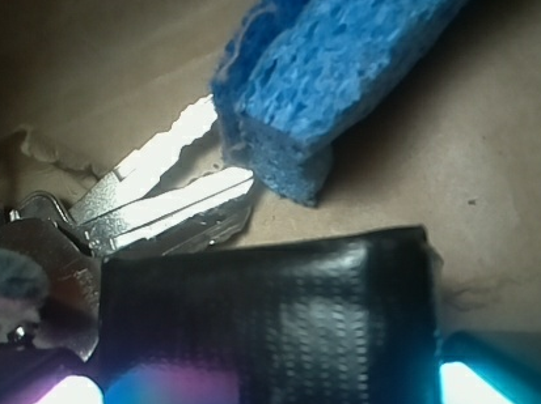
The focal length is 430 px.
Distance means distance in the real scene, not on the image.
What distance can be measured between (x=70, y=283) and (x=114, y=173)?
23mm

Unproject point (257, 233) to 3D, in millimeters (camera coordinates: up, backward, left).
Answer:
(-6, -79, 2)

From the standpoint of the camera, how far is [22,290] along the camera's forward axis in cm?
6.2

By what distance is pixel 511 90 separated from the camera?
0.075 m

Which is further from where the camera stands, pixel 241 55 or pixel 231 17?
pixel 231 17

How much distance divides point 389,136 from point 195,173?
36 millimetres

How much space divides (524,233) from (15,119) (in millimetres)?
104

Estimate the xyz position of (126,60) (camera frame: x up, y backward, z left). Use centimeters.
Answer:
(3.0, -9.2, 3.1)

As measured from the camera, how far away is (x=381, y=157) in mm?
77

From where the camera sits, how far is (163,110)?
8.8 centimetres

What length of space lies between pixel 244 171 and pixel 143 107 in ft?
0.090

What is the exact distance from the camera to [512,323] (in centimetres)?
6.6

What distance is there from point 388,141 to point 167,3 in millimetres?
54

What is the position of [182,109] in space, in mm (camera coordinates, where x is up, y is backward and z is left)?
(19, -87, 18)

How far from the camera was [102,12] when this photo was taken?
0.092 meters

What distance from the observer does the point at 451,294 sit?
0.069 meters

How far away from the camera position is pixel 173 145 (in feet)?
0.279

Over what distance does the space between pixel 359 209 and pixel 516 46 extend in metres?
0.040

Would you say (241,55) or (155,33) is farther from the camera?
(155,33)

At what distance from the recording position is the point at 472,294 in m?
0.068

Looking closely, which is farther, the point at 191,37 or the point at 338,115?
the point at 191,37
